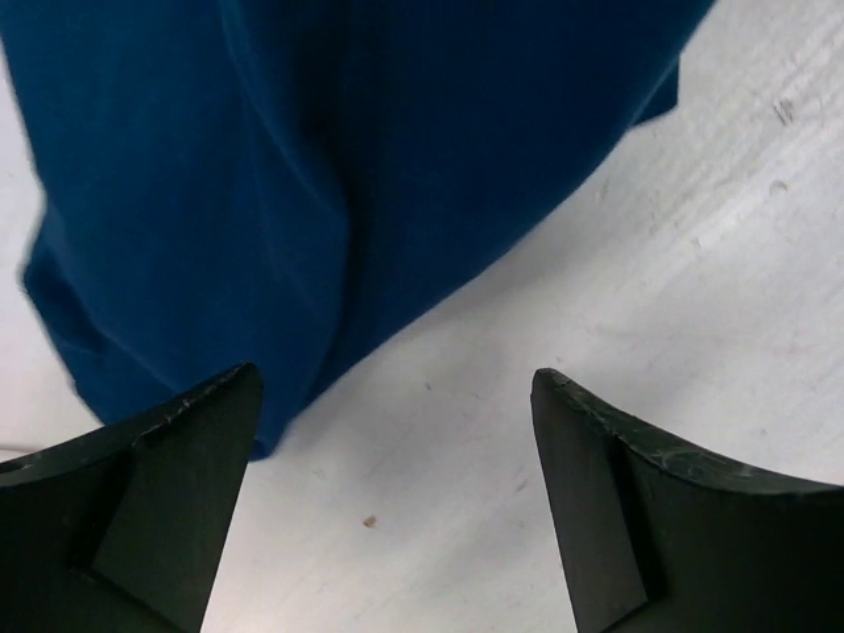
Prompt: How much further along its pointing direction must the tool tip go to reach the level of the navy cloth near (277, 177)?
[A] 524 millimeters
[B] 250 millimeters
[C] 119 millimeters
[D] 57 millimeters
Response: D

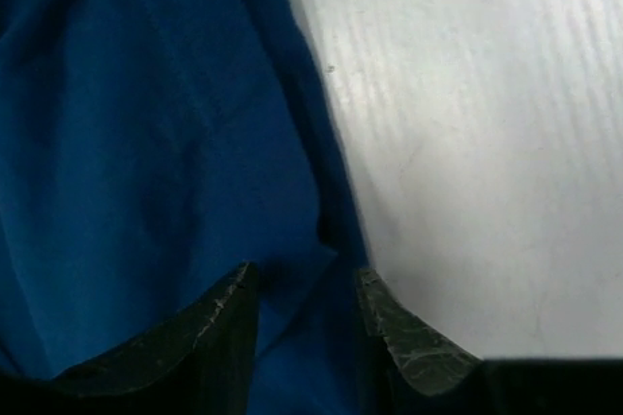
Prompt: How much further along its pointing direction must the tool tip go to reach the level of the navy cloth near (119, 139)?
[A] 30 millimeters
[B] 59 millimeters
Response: A

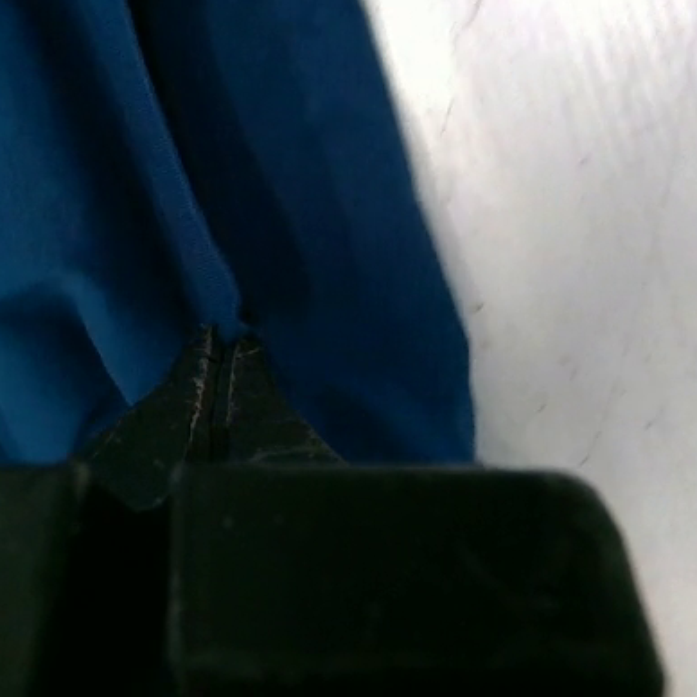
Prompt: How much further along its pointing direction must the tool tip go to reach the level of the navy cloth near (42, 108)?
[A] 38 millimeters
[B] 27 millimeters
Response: A

